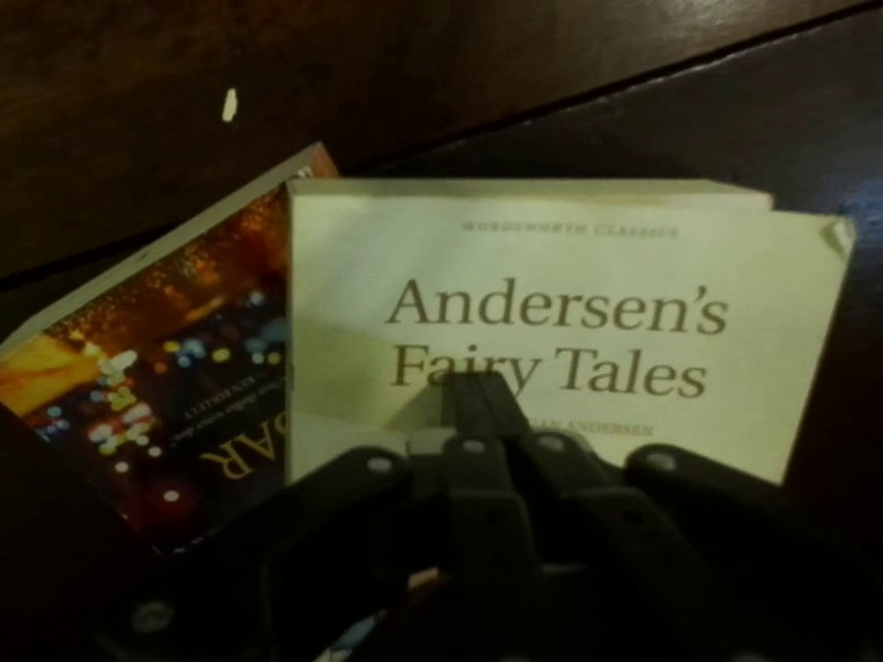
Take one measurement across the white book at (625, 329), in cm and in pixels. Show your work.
Real size: about 12.7 cm
Edges: (292, 328), (827, 331)
Apparent size = sqrt((827 - 292)^2 + (331 - 328)^2) = 535 px
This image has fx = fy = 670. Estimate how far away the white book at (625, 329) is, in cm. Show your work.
Distance from the camera = focal length * real size / apparent size = 670 * 12.7 / 535 = 15.9 cm
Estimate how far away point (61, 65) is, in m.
0.18
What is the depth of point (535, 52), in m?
0.19
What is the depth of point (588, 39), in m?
0.18
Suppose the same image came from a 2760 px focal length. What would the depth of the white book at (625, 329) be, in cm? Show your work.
Distance from the camera = focal length * real size / apparent size = 2760 * 12.7 / 535 = 65.5 cm
